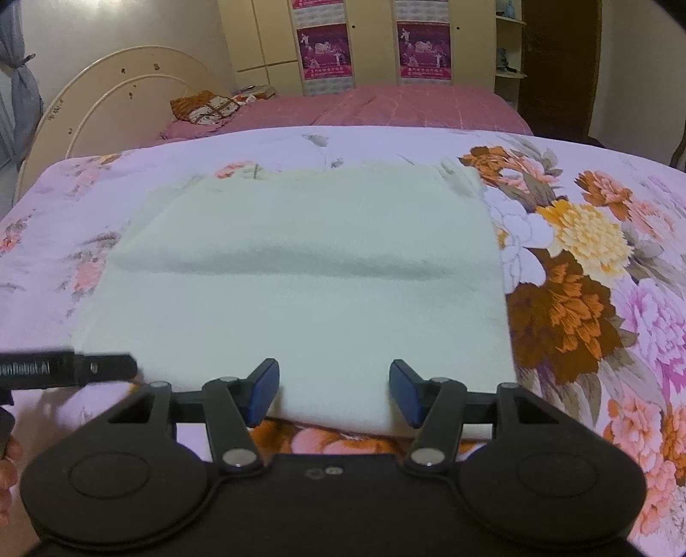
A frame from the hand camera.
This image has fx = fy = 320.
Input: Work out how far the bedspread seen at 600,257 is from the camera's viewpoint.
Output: Looks like 228mm.
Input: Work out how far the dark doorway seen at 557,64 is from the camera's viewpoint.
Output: Looks like 1798mm.
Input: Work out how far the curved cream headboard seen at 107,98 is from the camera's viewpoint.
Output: Looks like 1102mm.
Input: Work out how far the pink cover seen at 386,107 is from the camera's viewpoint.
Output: Looks like 1338mm.
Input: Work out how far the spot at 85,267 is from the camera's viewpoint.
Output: Looks like 327mm.
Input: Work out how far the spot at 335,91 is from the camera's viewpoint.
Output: Looks like 2217mm.
